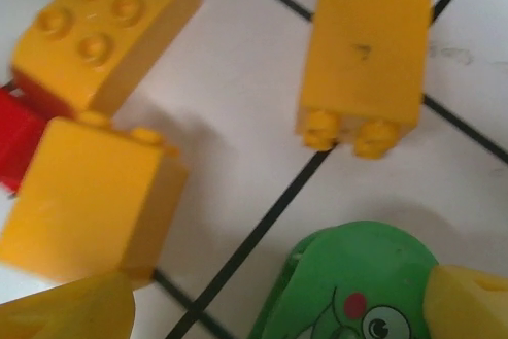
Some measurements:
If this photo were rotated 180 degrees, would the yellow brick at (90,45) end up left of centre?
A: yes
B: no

B

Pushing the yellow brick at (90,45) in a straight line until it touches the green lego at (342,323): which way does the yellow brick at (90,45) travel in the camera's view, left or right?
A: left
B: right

B

